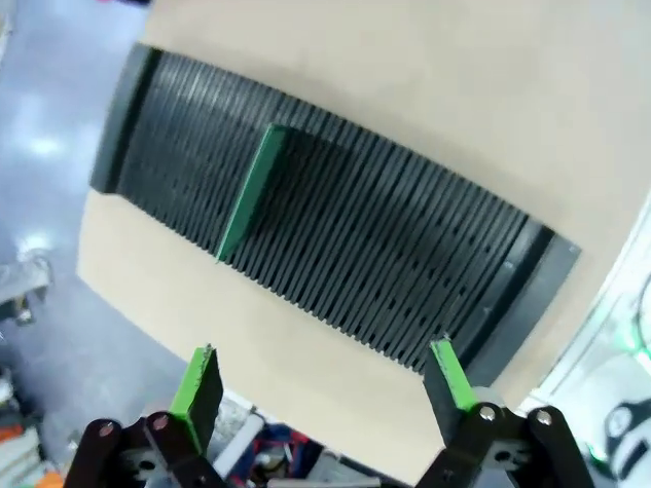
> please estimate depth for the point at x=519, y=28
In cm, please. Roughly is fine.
27
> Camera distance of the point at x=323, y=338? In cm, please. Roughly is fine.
37
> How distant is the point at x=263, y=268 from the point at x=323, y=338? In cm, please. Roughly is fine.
9
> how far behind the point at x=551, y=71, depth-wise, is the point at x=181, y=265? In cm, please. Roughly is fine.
14
